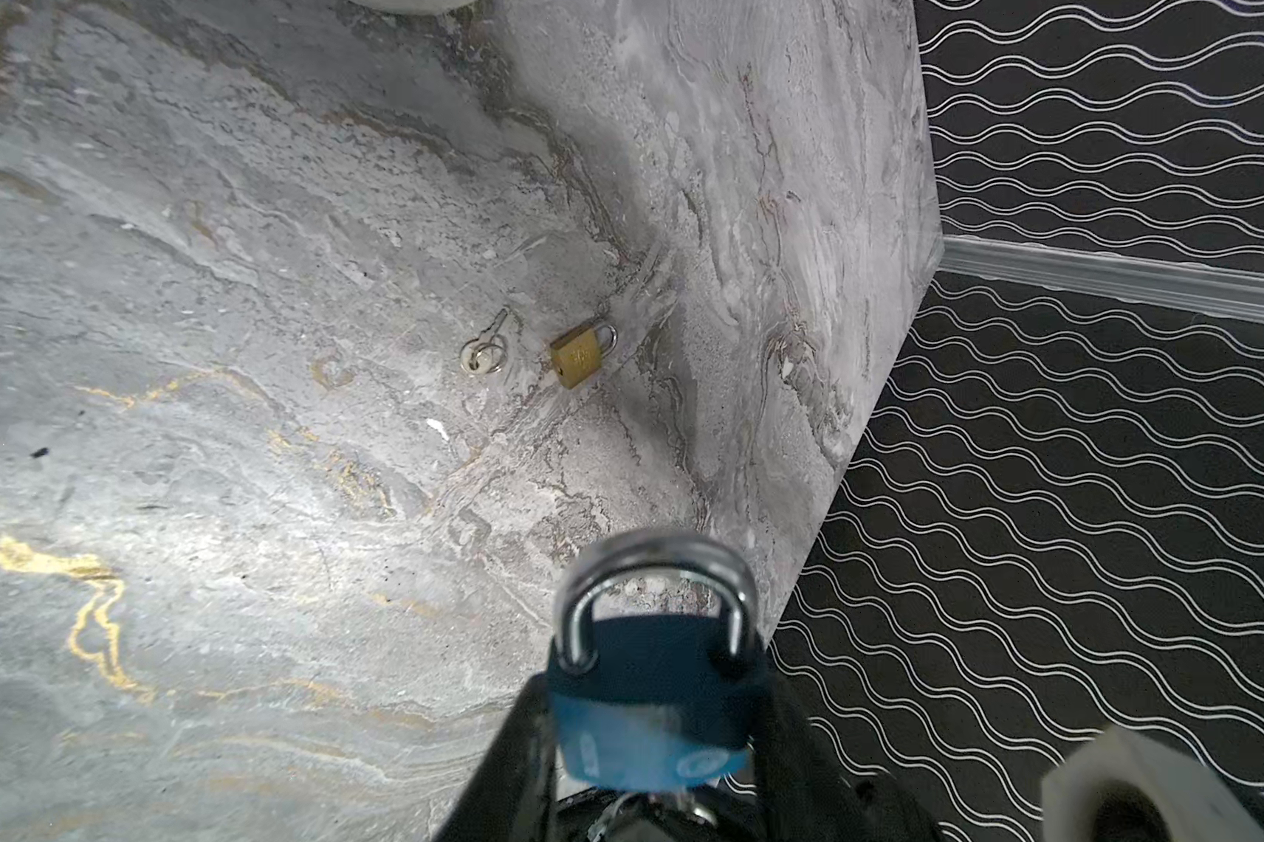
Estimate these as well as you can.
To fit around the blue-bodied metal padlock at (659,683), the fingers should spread 1.4 in.
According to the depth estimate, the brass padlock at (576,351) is 10.5 in from the camera.
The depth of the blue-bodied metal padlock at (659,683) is 3.2 in.
